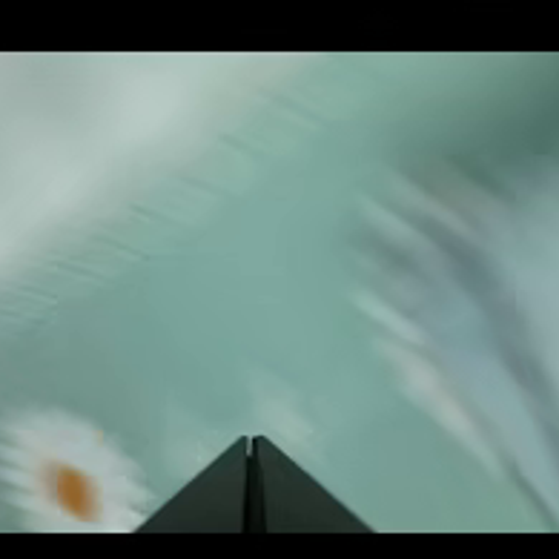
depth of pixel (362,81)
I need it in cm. 34.1 cm.
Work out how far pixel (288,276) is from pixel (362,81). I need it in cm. 11.2 cm.
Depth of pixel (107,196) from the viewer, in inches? 15.9 in.
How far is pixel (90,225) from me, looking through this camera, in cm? 41.6 cm.
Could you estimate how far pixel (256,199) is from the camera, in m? 0.376 m.
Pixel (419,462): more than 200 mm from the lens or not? Yes.
